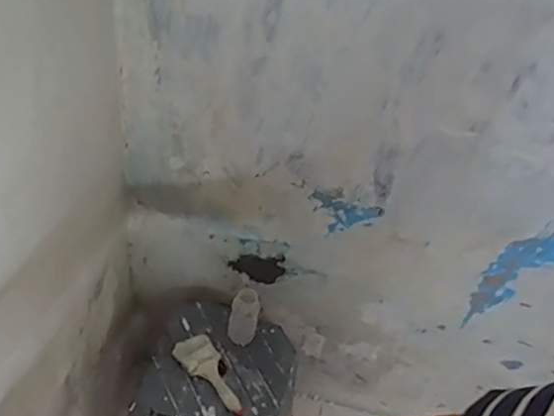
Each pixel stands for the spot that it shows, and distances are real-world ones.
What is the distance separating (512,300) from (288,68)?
678 mm

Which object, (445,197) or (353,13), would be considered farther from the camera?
(445,197)

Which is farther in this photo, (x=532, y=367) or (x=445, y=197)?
(x=532, y=367)

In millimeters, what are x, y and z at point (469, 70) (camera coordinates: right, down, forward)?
(256, -183, 841)

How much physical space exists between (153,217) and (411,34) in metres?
0.579

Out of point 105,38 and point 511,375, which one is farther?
point 511,375

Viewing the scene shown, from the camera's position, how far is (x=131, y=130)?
3.257 feet

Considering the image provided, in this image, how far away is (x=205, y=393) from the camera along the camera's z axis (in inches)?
43.37

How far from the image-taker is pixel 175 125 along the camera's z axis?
98.3 cm

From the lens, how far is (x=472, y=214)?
3.495 ft

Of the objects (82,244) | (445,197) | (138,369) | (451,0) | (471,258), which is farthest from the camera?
(138,369)

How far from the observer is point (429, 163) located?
98.1 cm

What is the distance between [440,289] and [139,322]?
634mm

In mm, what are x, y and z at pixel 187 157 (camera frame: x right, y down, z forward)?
(-153, -85, 1029)

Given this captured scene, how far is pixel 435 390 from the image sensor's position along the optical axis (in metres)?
1.514

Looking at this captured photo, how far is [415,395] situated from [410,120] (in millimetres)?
861

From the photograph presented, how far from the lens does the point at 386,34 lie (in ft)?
2.684

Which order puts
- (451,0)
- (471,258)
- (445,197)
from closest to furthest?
(451,0)
(445,197)
(471,258)

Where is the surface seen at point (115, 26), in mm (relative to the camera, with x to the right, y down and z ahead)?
(-229, -258, 849)

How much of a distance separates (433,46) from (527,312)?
26.22 inches

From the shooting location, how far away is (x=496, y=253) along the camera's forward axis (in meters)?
1.127

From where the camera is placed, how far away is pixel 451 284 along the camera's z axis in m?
1.205

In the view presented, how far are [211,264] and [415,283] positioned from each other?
15.91 inches
